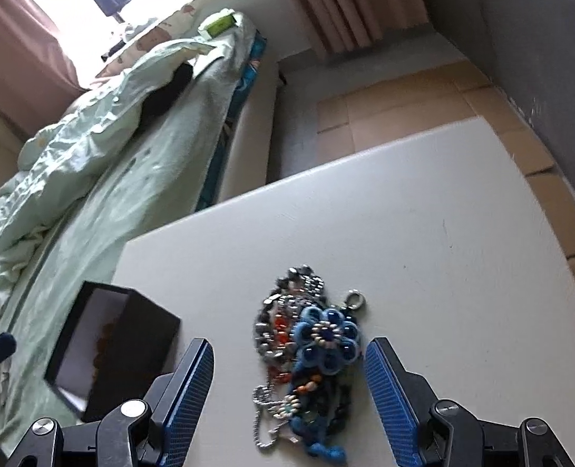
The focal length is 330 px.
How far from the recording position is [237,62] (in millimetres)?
957

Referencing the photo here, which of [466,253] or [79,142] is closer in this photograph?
[466,253]

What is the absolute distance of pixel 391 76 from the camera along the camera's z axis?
3.804ft

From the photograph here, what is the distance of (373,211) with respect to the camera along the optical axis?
23.3 cm

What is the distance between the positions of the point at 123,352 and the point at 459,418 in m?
0.23

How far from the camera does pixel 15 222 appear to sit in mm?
703

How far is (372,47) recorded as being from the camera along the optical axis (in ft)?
4.60

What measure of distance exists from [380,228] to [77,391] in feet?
1.04

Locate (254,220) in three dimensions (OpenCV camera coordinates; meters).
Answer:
(-0.029, -0.012, 0.292)

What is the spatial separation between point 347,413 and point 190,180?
512 millimetres

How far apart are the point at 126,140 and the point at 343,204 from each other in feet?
2.06

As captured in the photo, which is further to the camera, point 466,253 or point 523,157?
point 523,157

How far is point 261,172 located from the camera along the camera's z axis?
35.69 inches

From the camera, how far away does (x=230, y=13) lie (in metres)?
1.04

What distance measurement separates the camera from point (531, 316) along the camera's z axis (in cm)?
13.4

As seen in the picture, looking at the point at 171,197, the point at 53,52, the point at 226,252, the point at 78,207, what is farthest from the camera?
the point at 53,52

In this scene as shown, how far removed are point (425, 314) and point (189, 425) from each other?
0.461 ft

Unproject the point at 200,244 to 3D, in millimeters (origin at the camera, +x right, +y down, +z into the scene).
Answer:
(-85, 10, 312)

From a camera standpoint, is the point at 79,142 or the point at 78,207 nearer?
the point at 78,207

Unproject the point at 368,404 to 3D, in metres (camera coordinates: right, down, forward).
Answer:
(0.044, 0.092, 0.156)

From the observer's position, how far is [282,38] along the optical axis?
1457 mm

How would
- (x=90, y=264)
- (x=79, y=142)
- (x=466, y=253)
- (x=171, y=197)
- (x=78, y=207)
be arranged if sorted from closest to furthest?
(x=466, y=253), (x=90, y=264), (x=171, y=197), (x=78, y=207), (x=79, y=142)

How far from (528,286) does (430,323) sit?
2.48 inches
